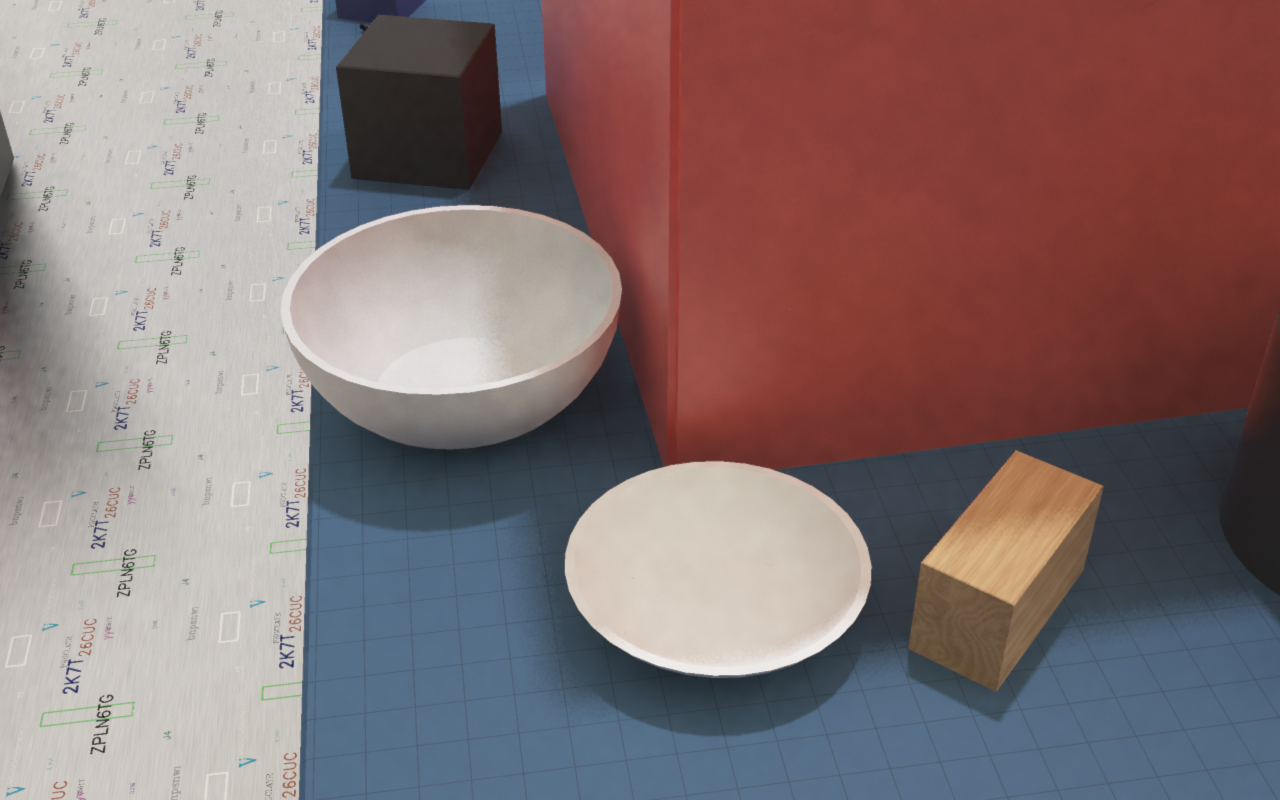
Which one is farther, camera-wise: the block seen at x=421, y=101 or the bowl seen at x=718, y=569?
the block
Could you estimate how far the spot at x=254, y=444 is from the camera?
around 1679 millimeters
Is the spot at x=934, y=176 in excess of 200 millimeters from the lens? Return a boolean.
true
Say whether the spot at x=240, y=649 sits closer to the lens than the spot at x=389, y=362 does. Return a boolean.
false
